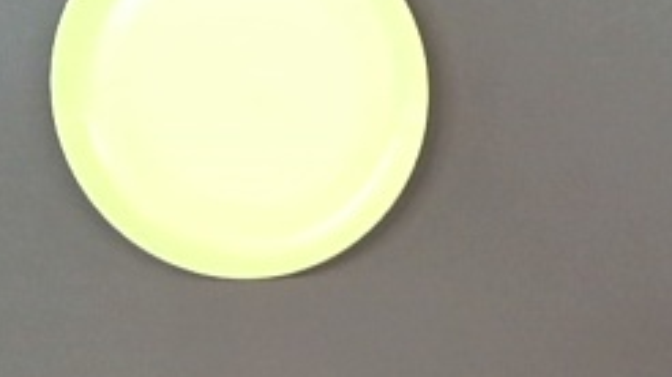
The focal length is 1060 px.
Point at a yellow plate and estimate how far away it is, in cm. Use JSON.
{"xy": [236, 58], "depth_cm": 53.0}
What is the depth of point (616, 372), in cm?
57.3
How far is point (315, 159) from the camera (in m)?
0.541
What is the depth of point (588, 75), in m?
0.539
